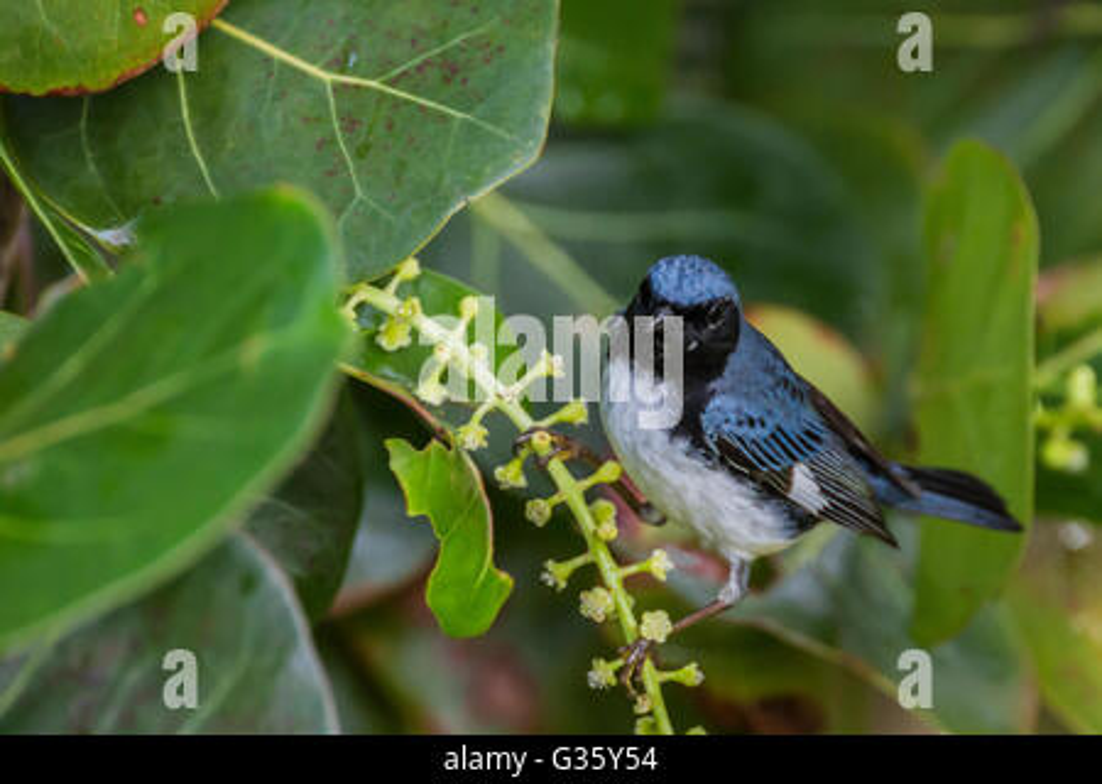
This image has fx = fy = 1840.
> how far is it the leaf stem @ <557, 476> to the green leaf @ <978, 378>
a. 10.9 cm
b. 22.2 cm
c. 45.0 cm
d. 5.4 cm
a.
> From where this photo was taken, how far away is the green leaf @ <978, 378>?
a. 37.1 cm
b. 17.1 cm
a.
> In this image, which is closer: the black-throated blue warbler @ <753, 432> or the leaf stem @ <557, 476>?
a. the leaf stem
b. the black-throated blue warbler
a.
